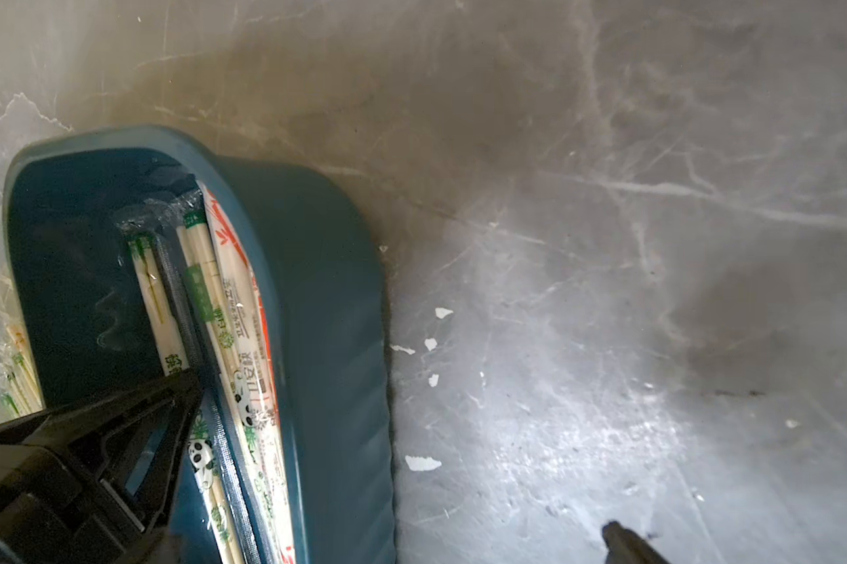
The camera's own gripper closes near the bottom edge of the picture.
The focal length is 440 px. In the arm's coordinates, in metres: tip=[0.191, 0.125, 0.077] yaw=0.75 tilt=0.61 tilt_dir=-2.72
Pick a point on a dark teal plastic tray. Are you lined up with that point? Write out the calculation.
Dark teal plastic tray: at (77, 348)
Spot straight below the gripper: (495, 402)
Gap right in the image ≈ -0.178 m
Gap up in the image ≈ -0.002 m
Image right, in the arm's axes = (cos(yaw), sin(yaw)) = (cos(0.75), sin(0.75)) = (0.732, 0.682)
Image up, in the arm's axes = (-sin(yaw), cos(yaw)) = (-0.682, 0.732)
Move = gap right × image right + gap up × image up = -0.178 × (0.732, 0.682) + (-0.002) × (-0.682, 0.732) = (-0.129, -0.123) m
New position = tip + move = (0.191, 0.125) + (-0.129, -0.123) = (0.062, 0.002) m
Distance to move = √((-0.129)² + (-0.123)²) = 0.178 m
Lined up (within 0.02 m)? 0.178 ≥ 0.02, so no
